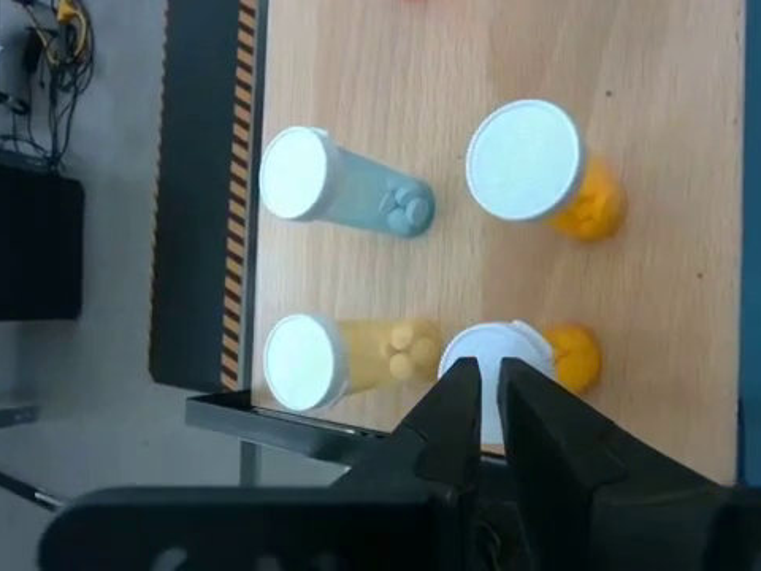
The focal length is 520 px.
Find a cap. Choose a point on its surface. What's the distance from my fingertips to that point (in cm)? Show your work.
Where the fingertips would meet: pixel (492, 380), depth ≈ 11.0 cm
Cap: pixel (527, 149), depth ≈ 11.2 cm
Ahead = object depth - fingertip depth = 11.2 - 11.0 = 0.2 cm
Right of the fingertips ≈ 0.8 cm
Down from the fingertips ≈ -5.0 cm
Distance = √(ahead² + right² + down²) = √(0.2² + 0.8² + (-5.0)²) = 5.1 cm
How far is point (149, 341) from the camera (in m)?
2.020
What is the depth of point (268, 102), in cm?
23.8
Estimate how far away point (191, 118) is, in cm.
191.0
